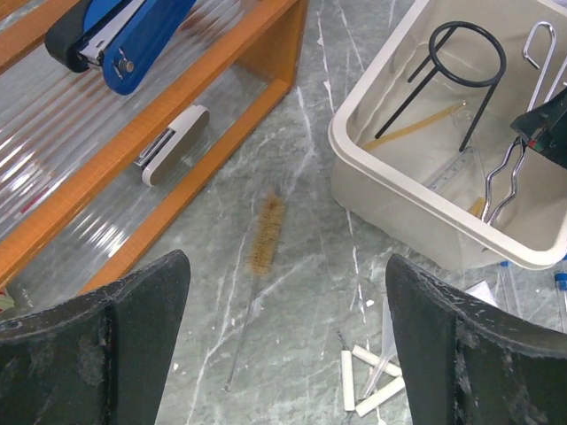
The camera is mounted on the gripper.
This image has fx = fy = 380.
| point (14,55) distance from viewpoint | 27.6 cm |
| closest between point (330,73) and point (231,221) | point (231,221) |
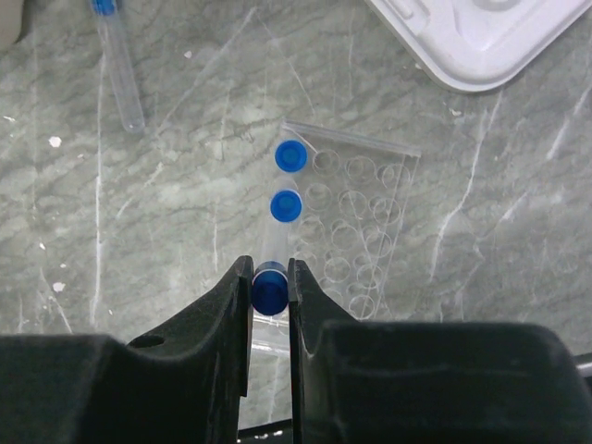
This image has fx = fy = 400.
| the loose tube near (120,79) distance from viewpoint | 22.5 cm |
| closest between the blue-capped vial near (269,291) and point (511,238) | the blue-capped vial near (269,291) |
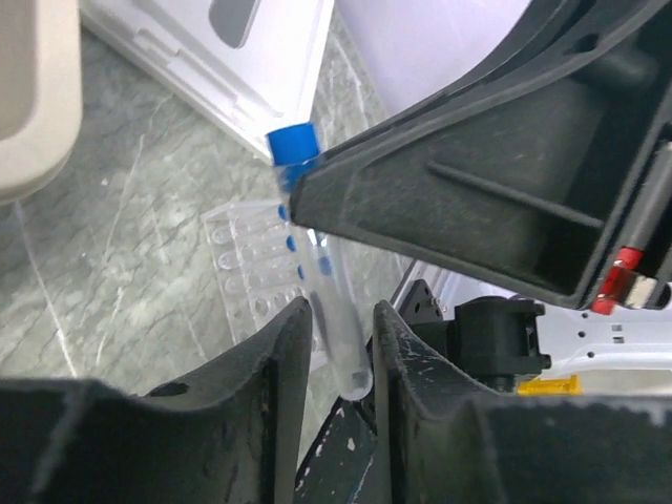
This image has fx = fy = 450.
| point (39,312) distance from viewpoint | 24.4 cm |
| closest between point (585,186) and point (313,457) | point (585,186) |
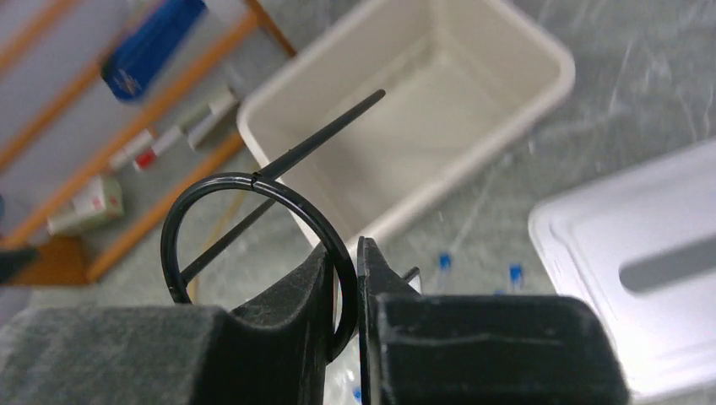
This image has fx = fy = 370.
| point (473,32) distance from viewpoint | 41.7 cm |
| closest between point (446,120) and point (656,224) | point (656,224) |
